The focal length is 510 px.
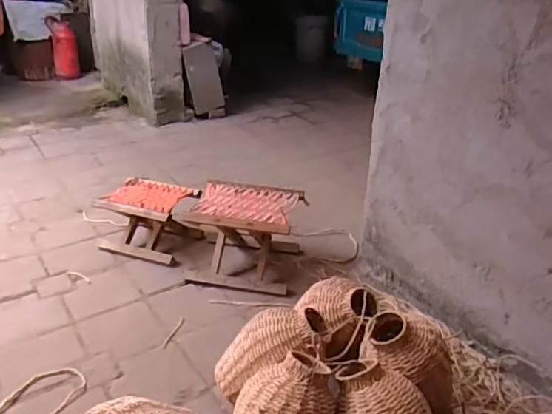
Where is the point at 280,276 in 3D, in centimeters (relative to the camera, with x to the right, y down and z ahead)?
(1.3, 22.1, 163.8)

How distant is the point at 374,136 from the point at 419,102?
0.203 meters

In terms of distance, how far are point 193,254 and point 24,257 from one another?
21.85 inches

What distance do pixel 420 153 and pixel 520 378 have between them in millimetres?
619

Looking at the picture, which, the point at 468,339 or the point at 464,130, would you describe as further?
the point at 468,339

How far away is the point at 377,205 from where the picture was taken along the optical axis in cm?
157.1

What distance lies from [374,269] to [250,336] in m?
0.690

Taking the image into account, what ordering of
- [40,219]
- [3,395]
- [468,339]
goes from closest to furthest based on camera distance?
[3,395] → [468,339] → [40,219]

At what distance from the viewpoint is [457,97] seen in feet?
4.000

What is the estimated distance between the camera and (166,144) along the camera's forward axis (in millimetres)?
2754

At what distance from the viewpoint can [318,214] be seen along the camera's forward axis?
2.560 metres

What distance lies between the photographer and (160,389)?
1.183 metres

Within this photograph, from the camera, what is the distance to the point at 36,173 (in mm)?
2415

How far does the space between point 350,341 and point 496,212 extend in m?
0.476

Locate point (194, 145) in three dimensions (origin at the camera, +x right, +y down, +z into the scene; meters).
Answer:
(-0.453, -0.342, 2.840)

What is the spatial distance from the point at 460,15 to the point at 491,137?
0.285 metres

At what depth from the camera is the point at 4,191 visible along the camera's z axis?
2225 mm

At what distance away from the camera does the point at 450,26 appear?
1.186 m

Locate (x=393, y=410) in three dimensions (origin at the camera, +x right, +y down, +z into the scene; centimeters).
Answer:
(20.4, 35.4, 89.0)

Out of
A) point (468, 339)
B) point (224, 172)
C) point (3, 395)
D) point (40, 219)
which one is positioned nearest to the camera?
point (3, 395)

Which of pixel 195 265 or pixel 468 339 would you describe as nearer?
pixel 468 339

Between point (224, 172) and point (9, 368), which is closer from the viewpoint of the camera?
point (9, 368)

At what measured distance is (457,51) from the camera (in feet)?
3.885
